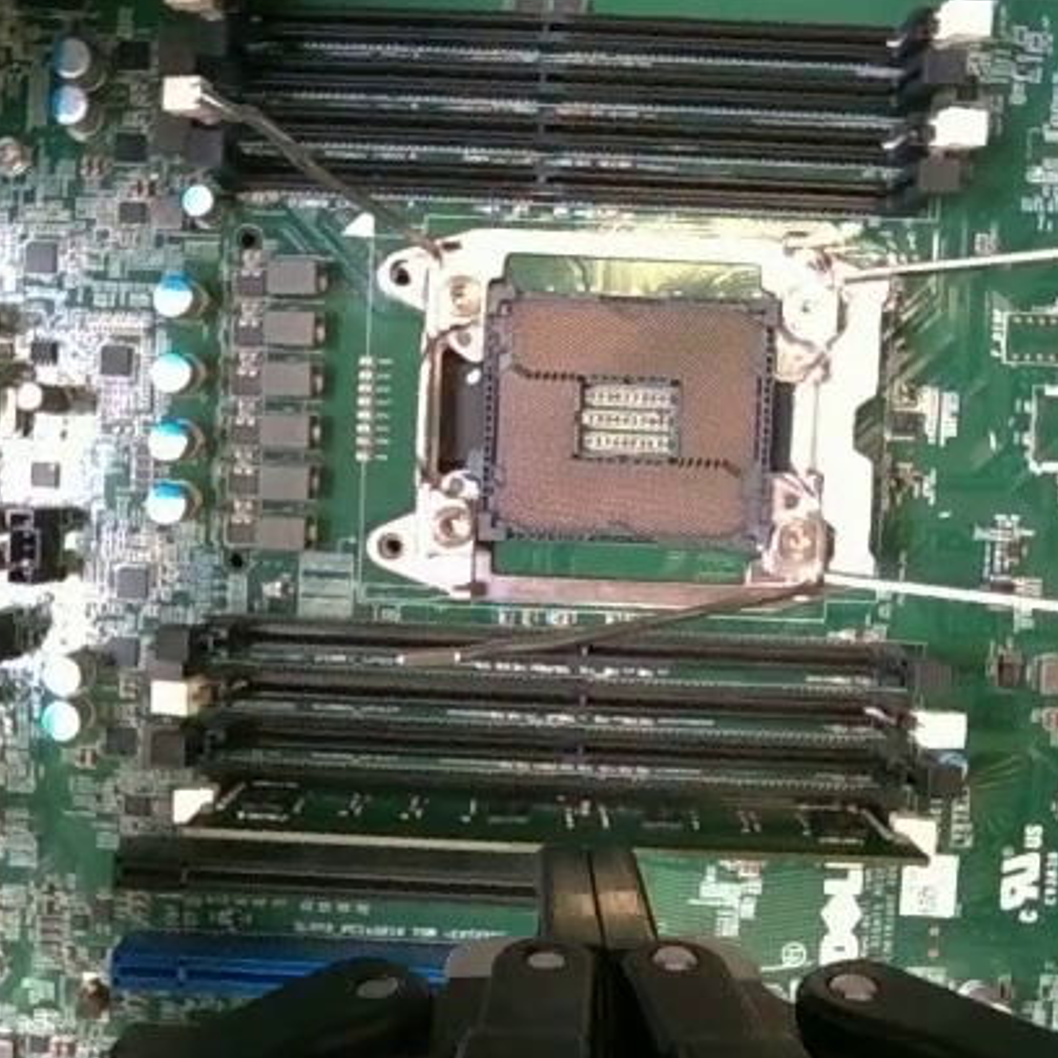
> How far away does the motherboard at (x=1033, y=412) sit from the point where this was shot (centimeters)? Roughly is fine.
Around 21 centimeters
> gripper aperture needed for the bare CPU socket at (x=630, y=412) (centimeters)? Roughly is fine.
Around 6 centimeters
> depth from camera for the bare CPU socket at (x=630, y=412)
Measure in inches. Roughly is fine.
Around 8 inches
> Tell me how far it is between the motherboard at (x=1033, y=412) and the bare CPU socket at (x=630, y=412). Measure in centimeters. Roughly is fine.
Around 8 centimeters
